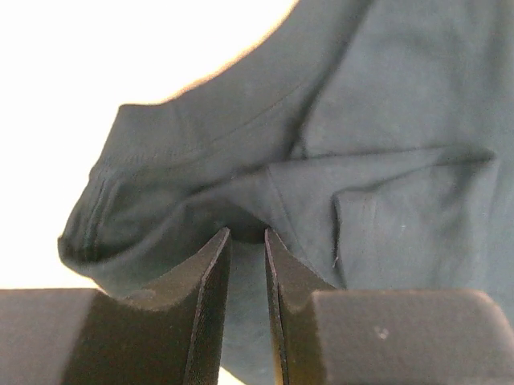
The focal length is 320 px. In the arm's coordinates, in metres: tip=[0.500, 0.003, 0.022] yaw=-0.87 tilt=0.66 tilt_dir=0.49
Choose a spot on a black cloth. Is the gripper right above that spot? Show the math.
Black cloth: pixel (357, 136)
Going straight down, the gripper lands at: (246, 229)
Gap right in the image ≈ 0.055 m
Gap up in the image ≈ 0.043 m
Image right, in the arm's axes = (cos(yaw), sin(yaw)) = (cos(-0.87), sin(-0.87)) = (0.645, -0.764)
Image up, in the arm's axes = (-sin(yaw), cos(yaw)) = (0.764, 0.645)
Move = gap right · image right + gap up · image up = 0.055 · (0.645, -0.764) + 0.043 · (0.764, 0.645) = (0.068, -0.014) m
Target = tip + move = (0.500, 0.003) + (0.068, -0.014) = (0.568, -0.011) m
Length of the move = √(0.068² + (-0.014)²) = 0.069 m
Lined up (within 0.02 m)? 0.069 ≥ 0.02, so no
